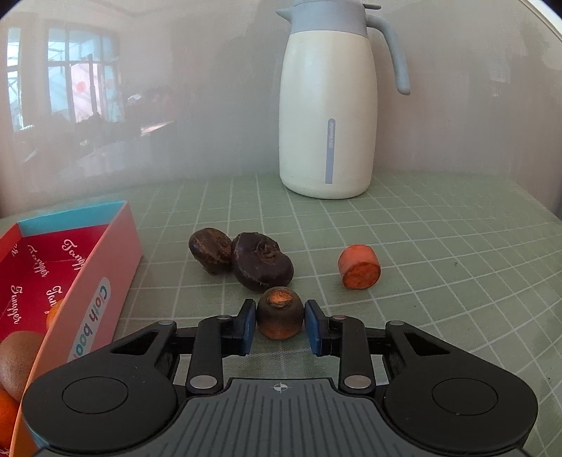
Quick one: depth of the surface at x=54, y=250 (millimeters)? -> 209 mm.
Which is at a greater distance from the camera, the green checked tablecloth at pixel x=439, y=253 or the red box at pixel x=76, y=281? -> The green checked tablecloth.
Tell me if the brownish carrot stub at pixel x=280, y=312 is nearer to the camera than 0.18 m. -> Yes.
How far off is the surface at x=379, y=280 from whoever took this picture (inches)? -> 7.9 in.
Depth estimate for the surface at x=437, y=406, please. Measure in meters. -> 0.045 m.
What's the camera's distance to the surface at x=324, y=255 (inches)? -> 9.0 in.
